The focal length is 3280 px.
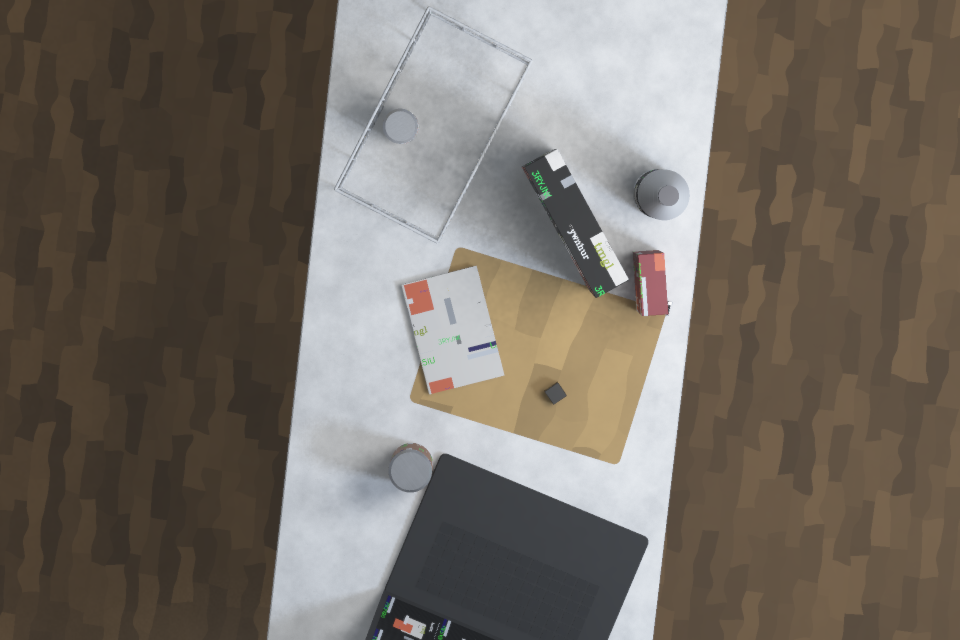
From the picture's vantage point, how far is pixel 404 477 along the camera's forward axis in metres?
4.97

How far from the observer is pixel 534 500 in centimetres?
508.0

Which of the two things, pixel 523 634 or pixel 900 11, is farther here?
pixel 900 11

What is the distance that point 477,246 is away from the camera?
5072mm

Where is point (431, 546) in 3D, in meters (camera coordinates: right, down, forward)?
(-0.075, 0.351, 5.083)

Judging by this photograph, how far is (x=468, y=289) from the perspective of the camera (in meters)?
5.06

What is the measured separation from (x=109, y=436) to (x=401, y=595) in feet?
2.93

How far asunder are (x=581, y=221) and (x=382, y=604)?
708 mm

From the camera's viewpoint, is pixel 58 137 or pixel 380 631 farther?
pixel 58 137

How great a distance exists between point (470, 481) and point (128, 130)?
1070 millimetres

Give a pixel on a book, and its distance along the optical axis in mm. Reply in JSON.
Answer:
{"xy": [452, 330], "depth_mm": 5066}

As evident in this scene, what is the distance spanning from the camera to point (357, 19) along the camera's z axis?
5055 mm

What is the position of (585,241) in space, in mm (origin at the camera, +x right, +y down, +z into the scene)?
(154, -115, 4788)

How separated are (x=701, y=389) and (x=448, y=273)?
85.4 cm

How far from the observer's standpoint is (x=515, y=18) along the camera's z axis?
505.5 cm

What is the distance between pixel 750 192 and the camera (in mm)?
5751

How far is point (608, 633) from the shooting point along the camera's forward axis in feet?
16.70

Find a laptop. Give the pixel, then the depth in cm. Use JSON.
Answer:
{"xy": [504, 565], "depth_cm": 508.5}
